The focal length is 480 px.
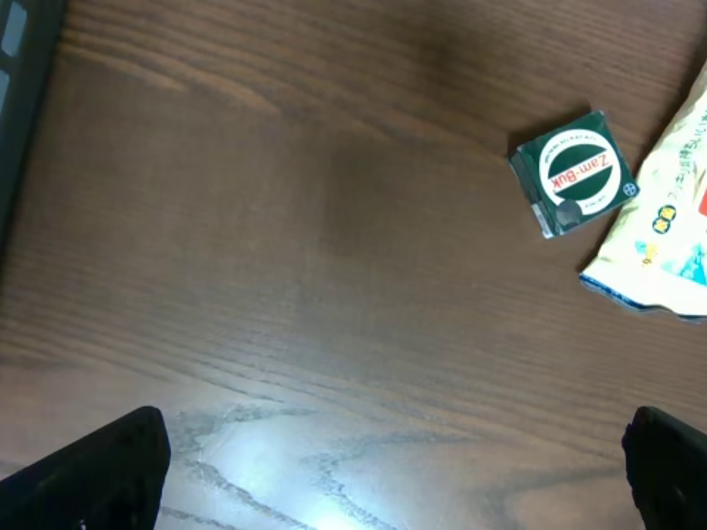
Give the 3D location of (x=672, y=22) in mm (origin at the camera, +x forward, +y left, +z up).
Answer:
(331, -234, 178)

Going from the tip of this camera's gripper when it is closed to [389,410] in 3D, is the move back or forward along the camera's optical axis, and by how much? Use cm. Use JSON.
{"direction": "forward", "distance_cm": 21.0}

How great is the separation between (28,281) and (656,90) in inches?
17.08

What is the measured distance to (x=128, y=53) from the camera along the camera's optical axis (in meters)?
0.311

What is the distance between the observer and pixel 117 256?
0.993 ft

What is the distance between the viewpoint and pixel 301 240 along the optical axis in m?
0.309

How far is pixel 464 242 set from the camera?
0.313 metres

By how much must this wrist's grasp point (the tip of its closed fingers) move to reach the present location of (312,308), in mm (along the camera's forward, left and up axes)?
(212, 32, 6)

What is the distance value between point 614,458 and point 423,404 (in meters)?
0.139

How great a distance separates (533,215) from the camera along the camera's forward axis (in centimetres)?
31.6

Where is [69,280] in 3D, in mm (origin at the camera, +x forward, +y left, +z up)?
(300, 170, -9)

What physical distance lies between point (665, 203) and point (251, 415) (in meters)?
0.297

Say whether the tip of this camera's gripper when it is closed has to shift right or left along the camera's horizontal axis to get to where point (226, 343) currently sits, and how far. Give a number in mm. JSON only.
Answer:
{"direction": "left", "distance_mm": 85}

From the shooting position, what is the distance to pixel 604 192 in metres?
0.294

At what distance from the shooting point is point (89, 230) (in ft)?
0.993

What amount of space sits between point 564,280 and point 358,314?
5.59 inches

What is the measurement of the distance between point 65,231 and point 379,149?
0.653 feet

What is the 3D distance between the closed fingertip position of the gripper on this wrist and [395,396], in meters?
0.218

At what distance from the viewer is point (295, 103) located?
1.030ft

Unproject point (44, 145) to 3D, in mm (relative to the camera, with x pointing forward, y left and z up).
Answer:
(304, 187, 73)

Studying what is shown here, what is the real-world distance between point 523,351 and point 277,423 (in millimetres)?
166

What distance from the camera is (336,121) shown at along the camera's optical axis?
314mm
